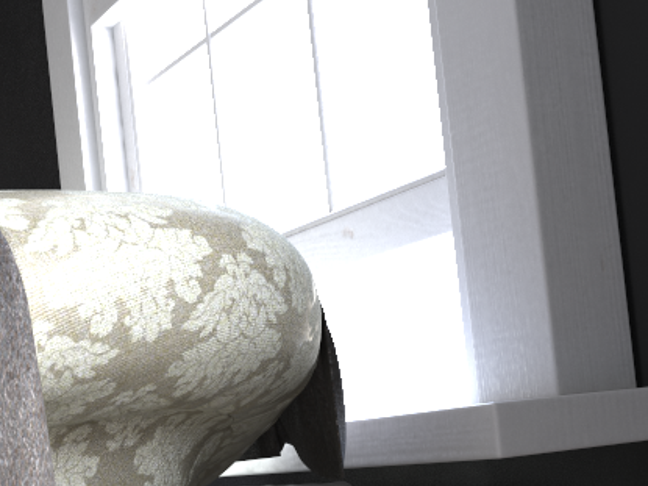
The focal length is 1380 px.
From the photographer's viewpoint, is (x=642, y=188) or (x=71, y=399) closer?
(x=71, y=399)

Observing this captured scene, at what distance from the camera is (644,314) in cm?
183

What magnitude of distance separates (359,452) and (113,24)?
5.56 feet

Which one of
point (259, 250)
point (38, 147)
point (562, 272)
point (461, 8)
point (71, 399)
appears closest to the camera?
point (71, 399)

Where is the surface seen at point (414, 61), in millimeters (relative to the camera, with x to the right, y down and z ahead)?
(145, -286, 2250)

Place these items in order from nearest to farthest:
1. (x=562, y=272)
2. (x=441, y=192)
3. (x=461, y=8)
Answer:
(x=562, y=272)
(x=461, y=8)
(x=441, y=192)

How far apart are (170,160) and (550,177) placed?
1449 mm

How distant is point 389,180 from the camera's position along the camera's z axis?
232 cm

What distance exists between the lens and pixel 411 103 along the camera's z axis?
2.26 m

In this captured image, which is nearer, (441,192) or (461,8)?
(461,8)

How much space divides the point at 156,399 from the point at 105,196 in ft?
0.59

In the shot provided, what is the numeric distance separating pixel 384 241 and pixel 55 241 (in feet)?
4.09

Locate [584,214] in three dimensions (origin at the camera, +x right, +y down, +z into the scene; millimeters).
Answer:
(345, -36, 1840)

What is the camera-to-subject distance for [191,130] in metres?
3.02

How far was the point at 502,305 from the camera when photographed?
187cm

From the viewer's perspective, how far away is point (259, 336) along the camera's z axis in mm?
1254

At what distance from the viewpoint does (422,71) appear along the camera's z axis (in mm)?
2232

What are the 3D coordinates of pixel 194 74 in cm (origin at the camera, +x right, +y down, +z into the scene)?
(-27, -35, 300)

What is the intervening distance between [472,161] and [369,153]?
1.54 ft

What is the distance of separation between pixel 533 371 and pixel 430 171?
19.8 inches

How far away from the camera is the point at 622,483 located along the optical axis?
1.87 meters

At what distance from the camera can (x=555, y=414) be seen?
1.67 metres
